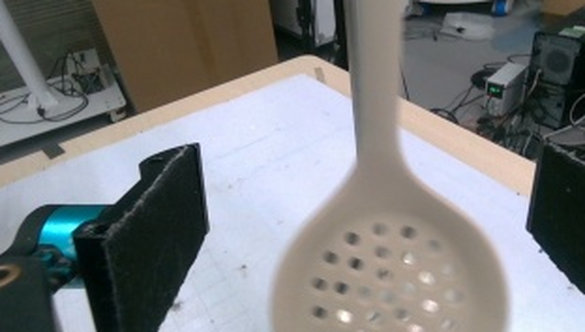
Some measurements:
> Could you estimate how far the spot at column 169, row 323 is from the camera? [cm]
32.2
> If you measured from the camera, would the spot at column 477, row 211 or the spot at column 119, row 169 be closer?
spot at column 477, row 211
> From where the camera is, is the spot at column 130, row 128 the more distant one compared to the spot at column 152, row 23?
No.
